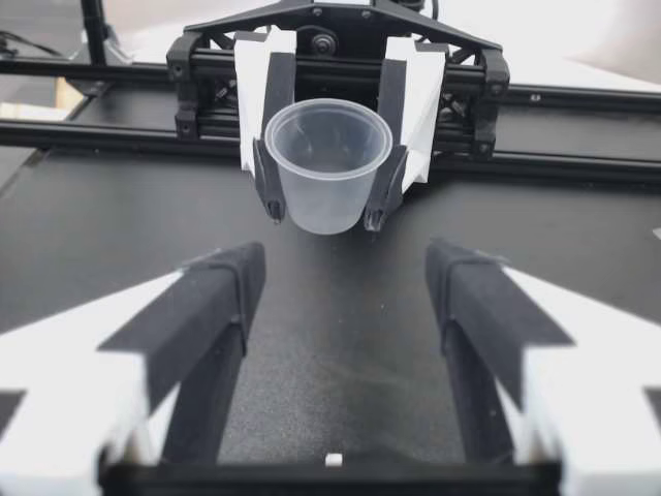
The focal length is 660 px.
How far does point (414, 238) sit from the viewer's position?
56.7 centimetres

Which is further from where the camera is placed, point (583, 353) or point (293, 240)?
point (293, 240)

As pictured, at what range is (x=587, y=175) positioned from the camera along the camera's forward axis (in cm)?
65.8

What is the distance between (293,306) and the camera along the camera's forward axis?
48.5cm

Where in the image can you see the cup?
[327,166]

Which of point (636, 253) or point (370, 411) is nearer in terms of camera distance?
point (370, 411)

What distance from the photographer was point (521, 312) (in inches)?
3.18

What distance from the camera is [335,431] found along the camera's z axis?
1.288 ft

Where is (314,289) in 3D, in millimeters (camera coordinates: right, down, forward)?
(-10, 25, 501)

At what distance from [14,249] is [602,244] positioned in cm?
49.1

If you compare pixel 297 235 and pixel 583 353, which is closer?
pixel 583 353

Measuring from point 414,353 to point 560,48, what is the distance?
0.597 metres

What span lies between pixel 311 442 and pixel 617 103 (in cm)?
61.0

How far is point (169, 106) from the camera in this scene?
2.461 ft

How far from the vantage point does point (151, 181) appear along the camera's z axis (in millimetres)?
626

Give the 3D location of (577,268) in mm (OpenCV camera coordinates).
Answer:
(205, 9, 540)

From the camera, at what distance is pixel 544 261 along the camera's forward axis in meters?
0.545

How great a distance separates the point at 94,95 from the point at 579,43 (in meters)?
0.617
